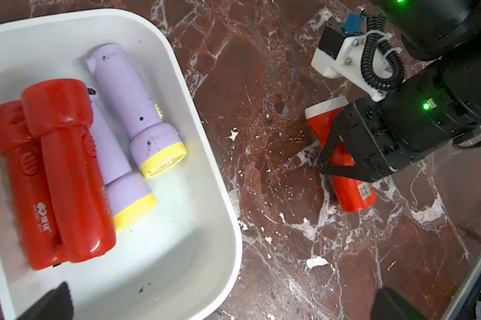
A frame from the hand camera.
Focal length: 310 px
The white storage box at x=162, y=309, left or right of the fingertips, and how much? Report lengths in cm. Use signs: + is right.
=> -4.8
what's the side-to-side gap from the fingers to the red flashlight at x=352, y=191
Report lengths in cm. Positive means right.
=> 14.4
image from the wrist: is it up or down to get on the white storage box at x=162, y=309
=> down
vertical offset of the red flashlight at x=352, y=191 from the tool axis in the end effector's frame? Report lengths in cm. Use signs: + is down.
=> 12.4
